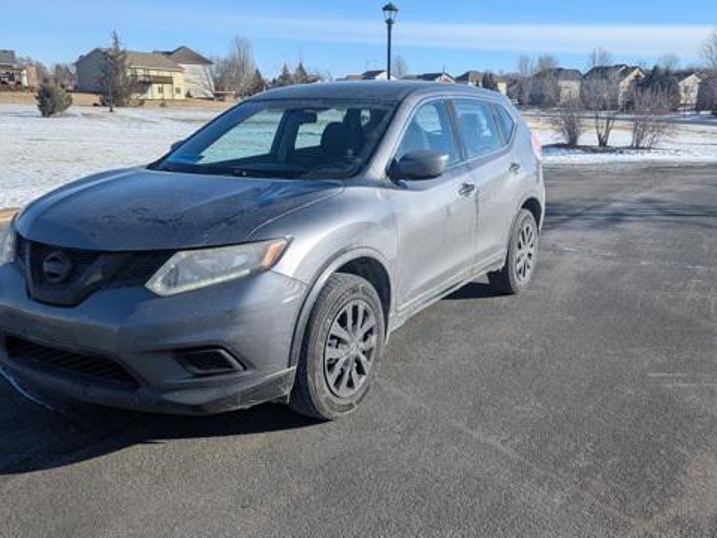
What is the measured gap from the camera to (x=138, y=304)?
123 inches

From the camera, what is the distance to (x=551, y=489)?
124 inches

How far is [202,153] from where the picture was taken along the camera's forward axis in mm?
4860

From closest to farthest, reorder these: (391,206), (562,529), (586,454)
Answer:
(562,529)
(586,454)
(391,206)

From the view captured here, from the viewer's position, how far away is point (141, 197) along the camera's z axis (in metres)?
3.81

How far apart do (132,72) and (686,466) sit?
6215cm

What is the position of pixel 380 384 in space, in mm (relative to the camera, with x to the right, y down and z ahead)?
(136, 691, 4330)

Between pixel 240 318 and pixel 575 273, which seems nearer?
pixel 240 318

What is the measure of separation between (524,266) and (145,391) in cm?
397

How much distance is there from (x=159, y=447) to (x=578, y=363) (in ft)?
8.73

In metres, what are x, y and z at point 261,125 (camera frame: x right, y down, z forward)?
(-0.67, -1.00, 5.04)

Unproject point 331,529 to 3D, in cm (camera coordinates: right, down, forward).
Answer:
(-11, 104, 288)

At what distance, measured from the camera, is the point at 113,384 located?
128 inches

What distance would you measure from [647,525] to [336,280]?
5.84 feet

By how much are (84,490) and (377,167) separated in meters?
2.25

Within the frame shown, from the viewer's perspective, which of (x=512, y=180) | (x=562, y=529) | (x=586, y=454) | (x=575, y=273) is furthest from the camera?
(x=575, y=273)

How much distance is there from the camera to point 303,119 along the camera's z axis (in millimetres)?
4838

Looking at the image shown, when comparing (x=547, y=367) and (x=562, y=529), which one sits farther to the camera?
(x=547, y=367)

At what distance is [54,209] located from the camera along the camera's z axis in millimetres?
3739

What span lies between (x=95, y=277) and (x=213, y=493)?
107 centimetres

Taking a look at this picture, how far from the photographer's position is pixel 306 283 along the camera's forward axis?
3.41 meters

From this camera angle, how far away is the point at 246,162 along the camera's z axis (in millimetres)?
4654
